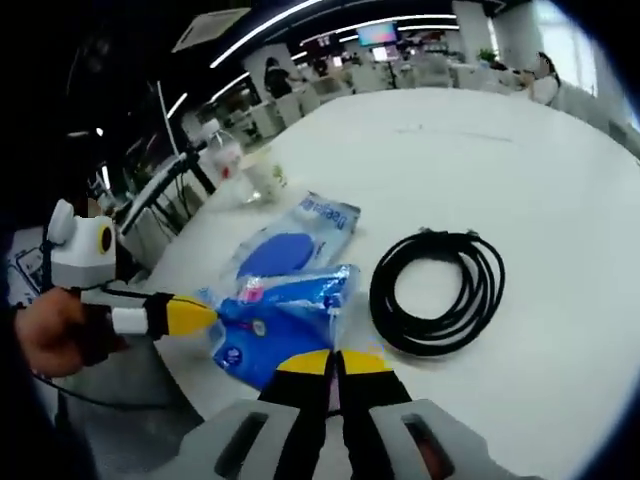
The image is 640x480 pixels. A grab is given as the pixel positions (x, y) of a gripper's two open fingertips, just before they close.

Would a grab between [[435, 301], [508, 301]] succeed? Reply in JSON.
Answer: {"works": true}

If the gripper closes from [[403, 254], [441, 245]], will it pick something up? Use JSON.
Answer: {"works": false, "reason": "too_narrow"}

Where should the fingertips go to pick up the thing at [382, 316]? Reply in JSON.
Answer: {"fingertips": [[441, 291], [505, 301]]}

